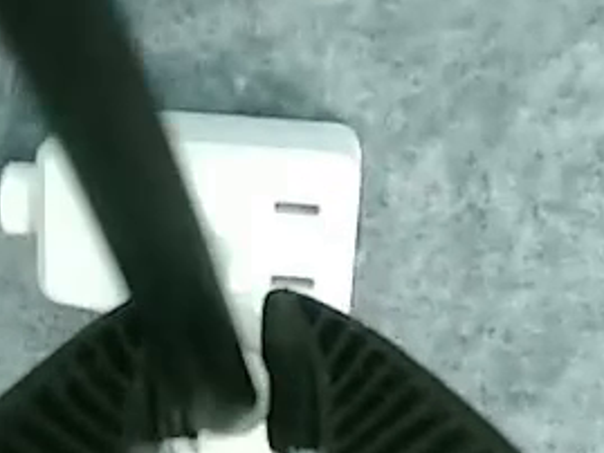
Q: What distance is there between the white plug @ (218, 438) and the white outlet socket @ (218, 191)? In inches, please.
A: They're about 1.5 inches apart.
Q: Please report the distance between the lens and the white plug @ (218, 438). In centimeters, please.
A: Approximately 12.8 centimeters.
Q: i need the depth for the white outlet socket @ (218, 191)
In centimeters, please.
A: Depth: 14.9 centimeters.
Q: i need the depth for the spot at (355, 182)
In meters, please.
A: That's 0.149 meters.
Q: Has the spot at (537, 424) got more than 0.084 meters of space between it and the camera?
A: yes
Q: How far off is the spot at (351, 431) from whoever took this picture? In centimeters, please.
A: Its depth is about 10.5 centimeters.
